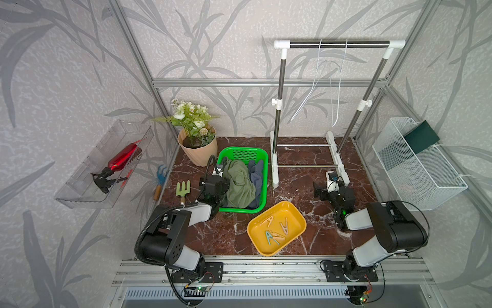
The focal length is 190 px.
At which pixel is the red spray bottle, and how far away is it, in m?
(125, 157), 0.678 m
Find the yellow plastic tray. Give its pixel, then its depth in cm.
(277, 225), 86.4 cm
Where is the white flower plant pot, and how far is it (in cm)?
(197, 135), 99.5 cm
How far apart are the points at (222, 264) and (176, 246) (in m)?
0.400
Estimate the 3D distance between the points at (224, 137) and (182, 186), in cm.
40.9
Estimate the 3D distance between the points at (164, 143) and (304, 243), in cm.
94.8
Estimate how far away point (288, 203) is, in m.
0.860
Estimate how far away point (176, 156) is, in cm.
115.4
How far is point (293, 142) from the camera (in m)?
1.217
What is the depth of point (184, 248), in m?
0.553
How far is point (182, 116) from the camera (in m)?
0.907
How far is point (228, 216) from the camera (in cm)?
90.3
